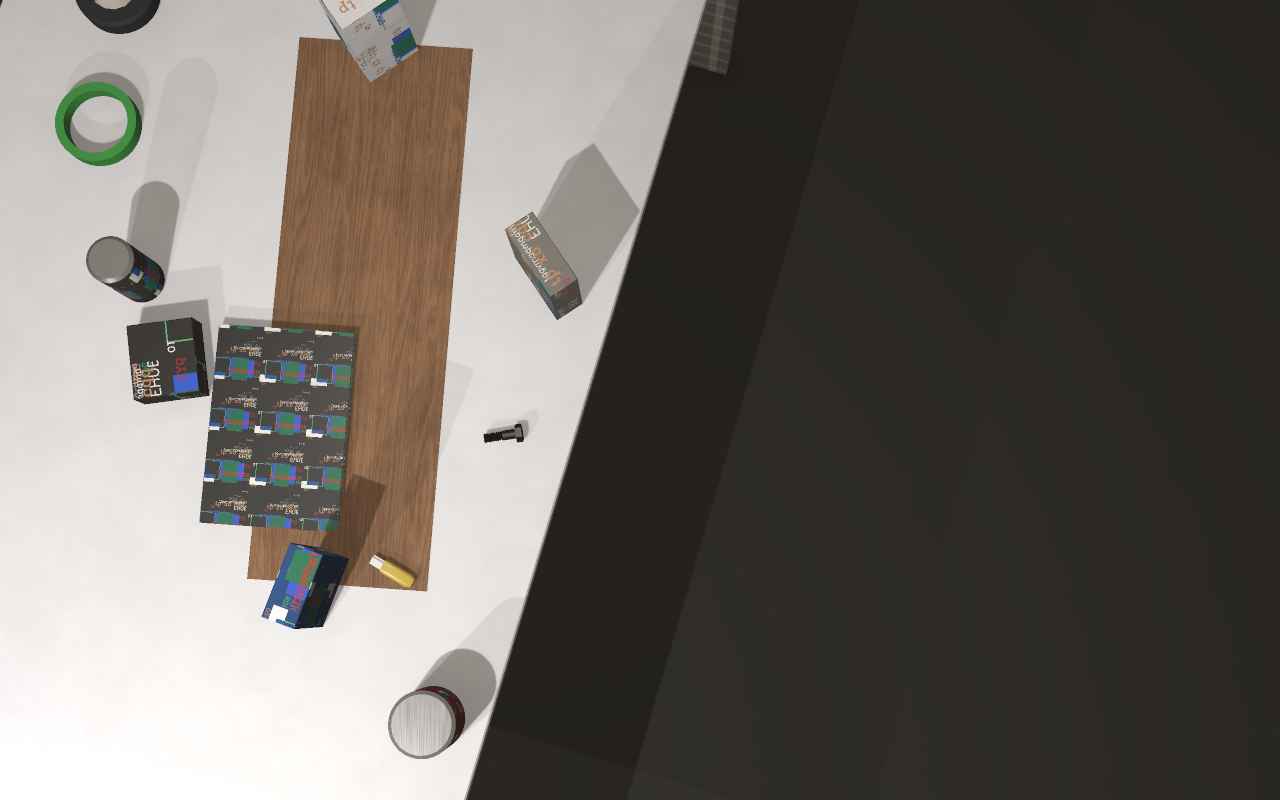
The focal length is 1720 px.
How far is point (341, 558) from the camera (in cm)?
195.0
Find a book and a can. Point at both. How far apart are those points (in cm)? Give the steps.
Book: pixel (278, 428), depth ≈ 200.1 cm
Can: pixel (426, 722), depth ≈ 187.0 cm
Gap across the image ≈ 37.0 cm
Depth gap = 200.1 − 187.0 = 13.1 cm
Total distance = √(gap across the image² + depth gap²) = √(37.0² + 13.1²) = 39.3 cm
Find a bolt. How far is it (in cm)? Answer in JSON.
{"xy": [506, 434], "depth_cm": 200.2}
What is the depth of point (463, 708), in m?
1.972
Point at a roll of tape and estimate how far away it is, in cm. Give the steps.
Pixel: (80, 98)
Edge pixels: (68, 93), (128, 153)
Apparent size = √((128 − 68)² + (153 − 93)²) = 85 px
Actual size ≈ 10.3 cm
Depth = focal length × actual size ÷ apparent size = 1720 × 10.3 ÷ 85 = 208.4 cm
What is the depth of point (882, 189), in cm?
300.4
